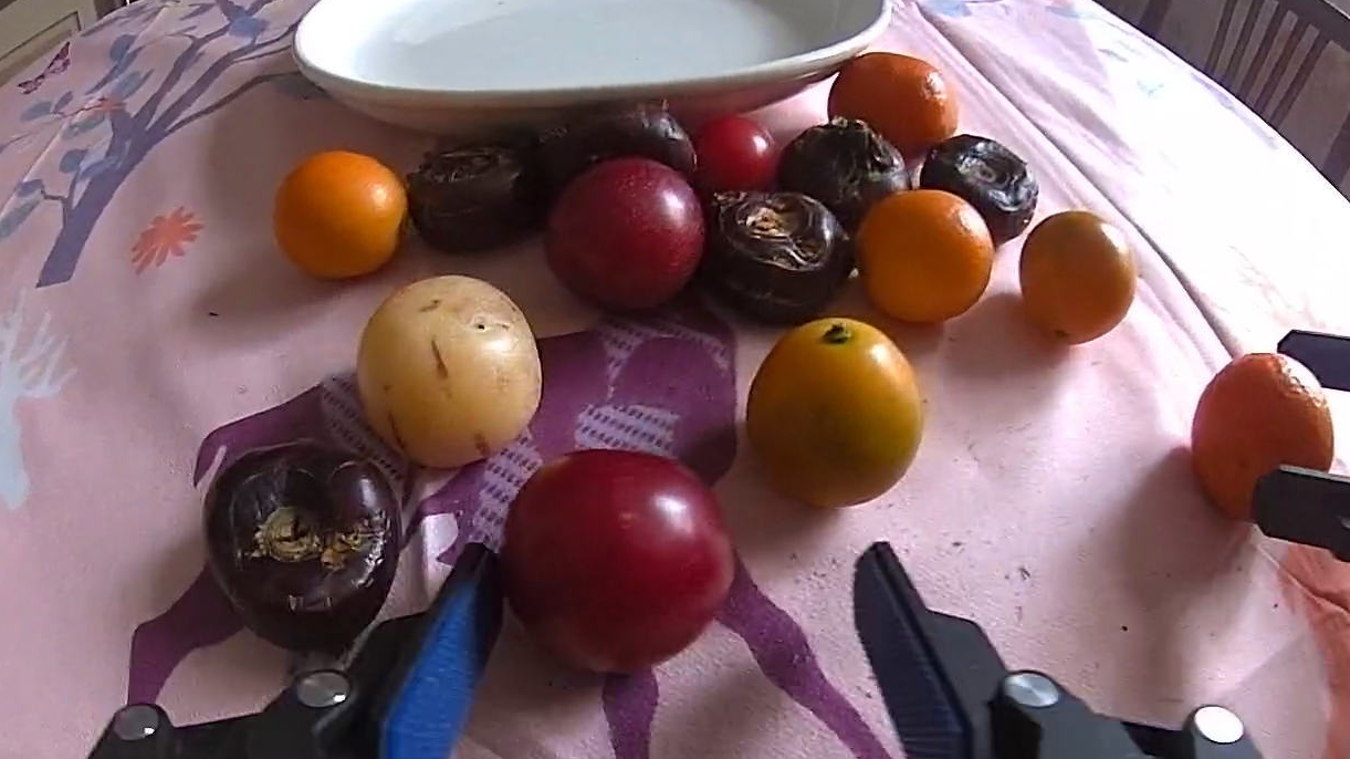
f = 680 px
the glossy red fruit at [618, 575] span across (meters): 0.037
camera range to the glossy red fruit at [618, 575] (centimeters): 10.0
